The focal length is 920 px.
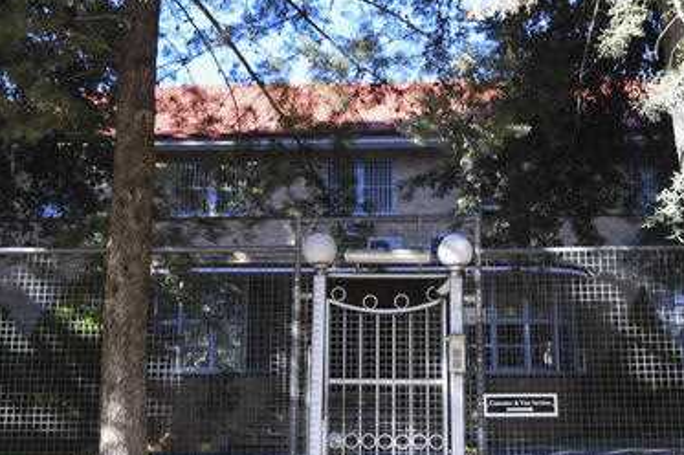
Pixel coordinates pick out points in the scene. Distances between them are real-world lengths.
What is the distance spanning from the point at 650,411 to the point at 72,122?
19.0ft

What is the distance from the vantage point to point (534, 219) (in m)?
11.2

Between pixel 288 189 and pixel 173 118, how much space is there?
1.82 metres

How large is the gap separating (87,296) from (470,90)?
12.6ft

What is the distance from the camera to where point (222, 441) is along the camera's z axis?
8859mm

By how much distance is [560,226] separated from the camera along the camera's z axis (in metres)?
11.6

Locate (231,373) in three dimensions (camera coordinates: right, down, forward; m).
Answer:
(-1.03, 1.37, 8.74)

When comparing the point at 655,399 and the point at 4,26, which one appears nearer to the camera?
the point at 4,26

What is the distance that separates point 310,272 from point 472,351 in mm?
1496

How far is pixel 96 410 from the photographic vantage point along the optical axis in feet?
27.7

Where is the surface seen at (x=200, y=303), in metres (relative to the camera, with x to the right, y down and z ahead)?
(-1.34, 0.72, 8.80)

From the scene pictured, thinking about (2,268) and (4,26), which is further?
(2,268)

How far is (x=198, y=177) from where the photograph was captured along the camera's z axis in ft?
30.1

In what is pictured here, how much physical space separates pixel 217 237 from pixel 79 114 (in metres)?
3.40

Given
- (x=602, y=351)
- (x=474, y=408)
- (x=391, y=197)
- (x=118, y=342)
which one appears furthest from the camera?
(x=391, y=197)

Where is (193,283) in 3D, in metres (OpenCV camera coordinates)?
(-1.41, 0.53, 8.84)

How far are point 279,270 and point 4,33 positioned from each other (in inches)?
134

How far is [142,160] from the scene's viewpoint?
20.9ft

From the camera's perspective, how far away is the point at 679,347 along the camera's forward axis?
825 cm

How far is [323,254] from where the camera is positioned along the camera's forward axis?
289 inches

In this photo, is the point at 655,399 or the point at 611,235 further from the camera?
the point at 611,235

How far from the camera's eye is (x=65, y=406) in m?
8.27

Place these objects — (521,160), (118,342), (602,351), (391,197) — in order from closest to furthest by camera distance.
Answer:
1. (118,342)
2. (602,351)
3. (521,160)
4. (391,197)
